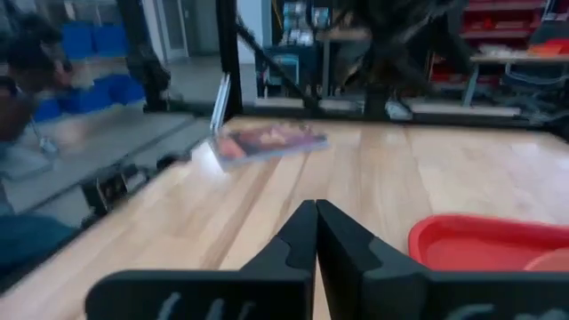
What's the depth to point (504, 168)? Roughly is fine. I'd estimate 0.48 m.
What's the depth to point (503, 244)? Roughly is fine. I'd estimate 0.31 m.
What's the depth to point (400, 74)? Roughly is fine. I'd estimate 0.31 m.
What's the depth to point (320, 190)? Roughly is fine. I'd estimate 0.42 m.
